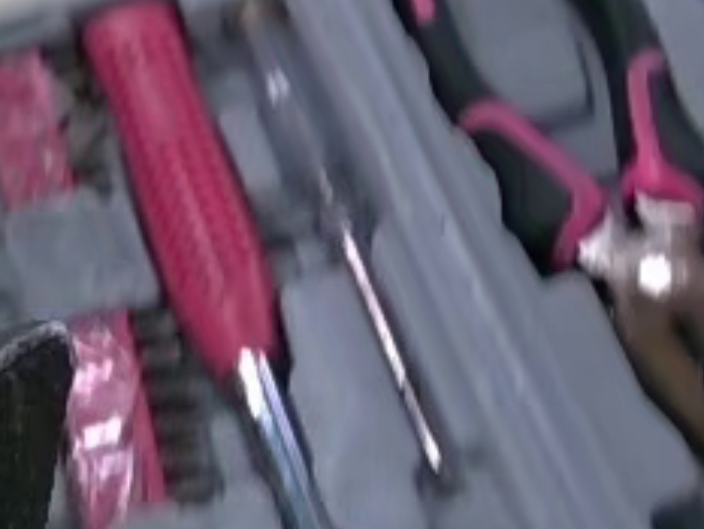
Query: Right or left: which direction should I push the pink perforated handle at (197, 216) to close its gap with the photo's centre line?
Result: right
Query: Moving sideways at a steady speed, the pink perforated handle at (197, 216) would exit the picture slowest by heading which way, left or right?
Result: right
